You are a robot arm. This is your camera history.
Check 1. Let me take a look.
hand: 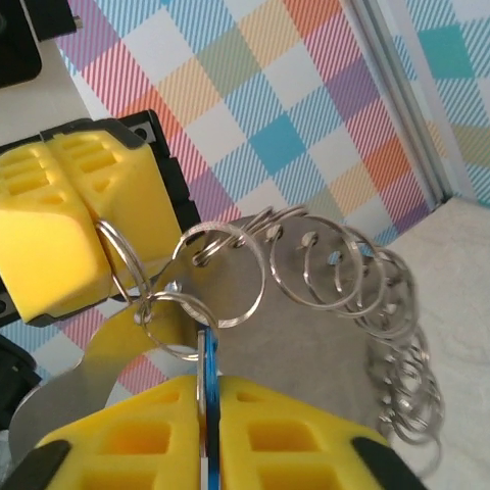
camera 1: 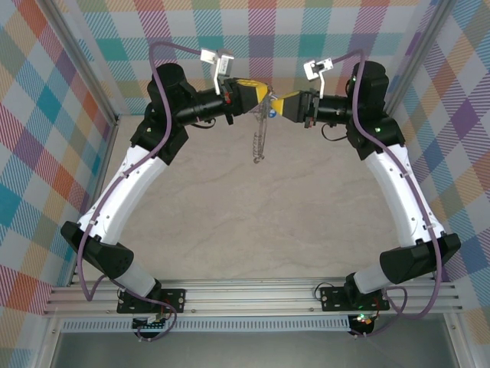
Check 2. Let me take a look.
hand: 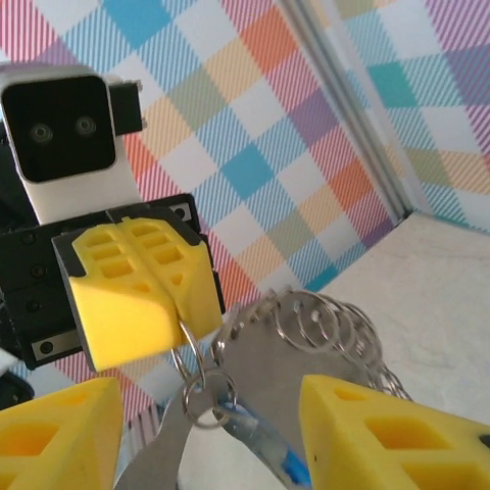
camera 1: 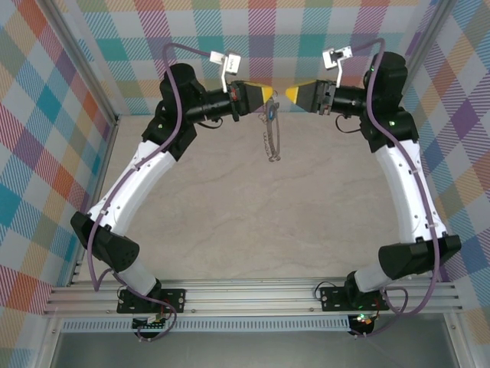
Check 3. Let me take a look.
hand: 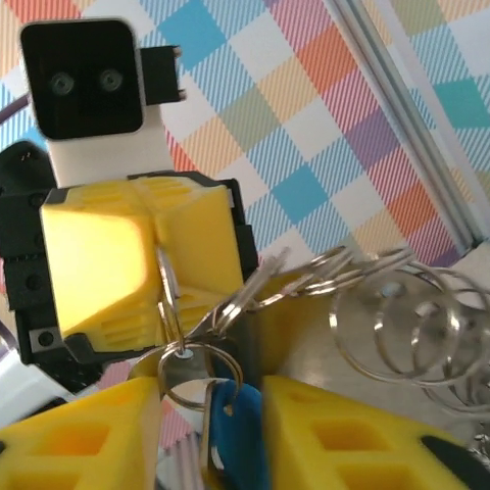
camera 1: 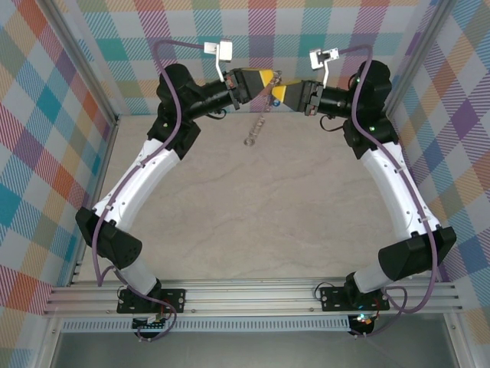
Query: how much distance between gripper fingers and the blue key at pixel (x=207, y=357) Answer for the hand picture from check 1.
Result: About 0.015 meters.
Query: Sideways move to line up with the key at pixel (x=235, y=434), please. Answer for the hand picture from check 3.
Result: 0.006 meters right.
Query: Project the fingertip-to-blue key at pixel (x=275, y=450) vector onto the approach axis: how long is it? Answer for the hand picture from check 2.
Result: About 0.021 meters.
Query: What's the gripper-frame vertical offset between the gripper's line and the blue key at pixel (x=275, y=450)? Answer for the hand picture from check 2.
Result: 0.046 meters down.
